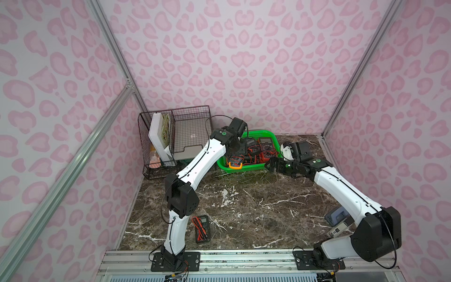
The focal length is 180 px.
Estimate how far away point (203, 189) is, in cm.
97.4
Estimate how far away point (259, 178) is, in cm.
101.7
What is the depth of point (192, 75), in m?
0.950
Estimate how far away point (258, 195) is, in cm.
94.8
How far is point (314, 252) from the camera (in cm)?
67.8
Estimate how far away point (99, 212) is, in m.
0.752
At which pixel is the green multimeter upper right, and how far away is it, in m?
(254, 148), 0.977 m
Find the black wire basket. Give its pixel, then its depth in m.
(165, 136), 0.976 m
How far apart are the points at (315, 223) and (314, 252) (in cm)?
19.7
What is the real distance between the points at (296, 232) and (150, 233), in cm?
68.8
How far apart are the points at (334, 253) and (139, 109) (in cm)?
117.7
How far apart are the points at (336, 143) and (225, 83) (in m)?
0.816
